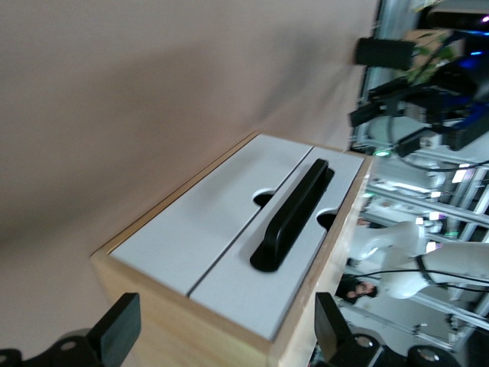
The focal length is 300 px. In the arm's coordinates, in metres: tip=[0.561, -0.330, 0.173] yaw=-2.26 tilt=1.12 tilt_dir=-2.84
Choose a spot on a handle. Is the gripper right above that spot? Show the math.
Handle: at (276, 246)
Spot straight below the gripper: (44, 205)
Offset right in the image ≈ 0.103 m
Offset up in the image ≈ -0.059 m
Image right, in the arm's axes = (cos(yaw), sin(yaw)) = (cos(-2.26), sin(-2.26)) = (-0.636, -0.772)
Image up, in the arm's axes = (-sin(yaw), cos(yaw)) = (0.772, -0.636)
Move = offset right × image right + offset up × image up = 0.103 × (-0.636, -0.772) + (-0.059) × (0.772, -0.636) = (-0.111, -0.042) m
Target = tip + move = (0.561, -0.330) + (-0.111, -0.042) = (0.450, -0.372) m
Distance to move = √((-0.111)² + (-0.042)²) = 0.119 m
Lined up (within 0.02 m)? 0.119 ≥ 0.02, so no
